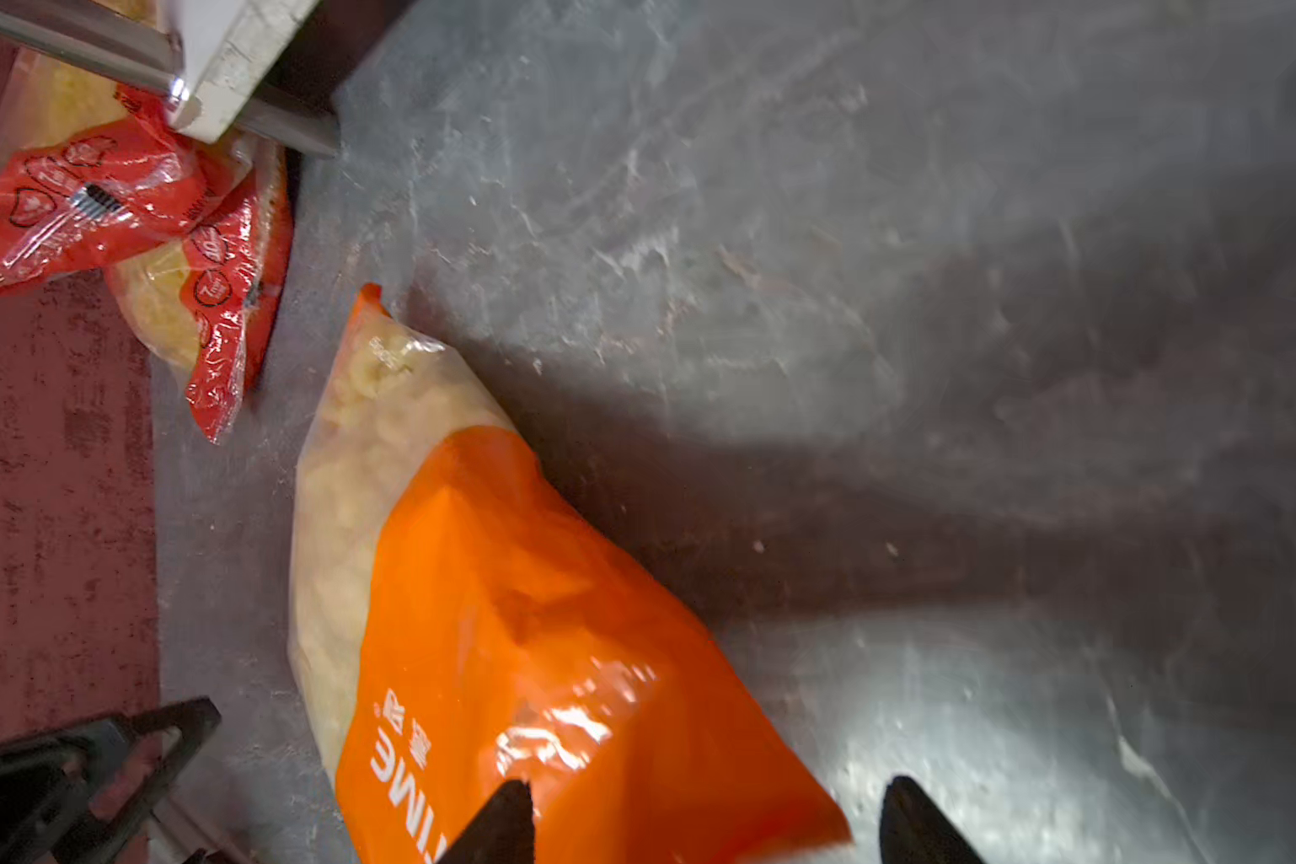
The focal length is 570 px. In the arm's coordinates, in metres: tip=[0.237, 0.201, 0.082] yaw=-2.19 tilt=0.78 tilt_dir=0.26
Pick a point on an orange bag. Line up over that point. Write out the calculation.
Orange bag: at (497, 655)
Where the gripper would land: (852, 694)
Error right in the picture ≈ -0.055 m
Error up in the picture ≈ 0.016 m
Picture right, in the arm's axes = (cos(yaw), sin(yaw)) = (cos(-2.19), sin(-2.19)) = (-0.580, -0.814)
Picture up, in the arm's axes = (-sin(yaw), cos(yaw)) = (0.814, -0.580)
Move = error right × picture right + error up × picture up = -0.055 × (-0.580, -0.814) + 0.016 × (0.814, -0.580) = (0.045, 0.035) m
New position = tip + move = (0.237, 0.201) + (0.045, 0.035) = (0.282, 0.236) m
Distance to move = √(0.045² + 0.035²) = 0.057 m
Lined up already (within 0.02 m)? 0.057 ≥ 0.02, so no
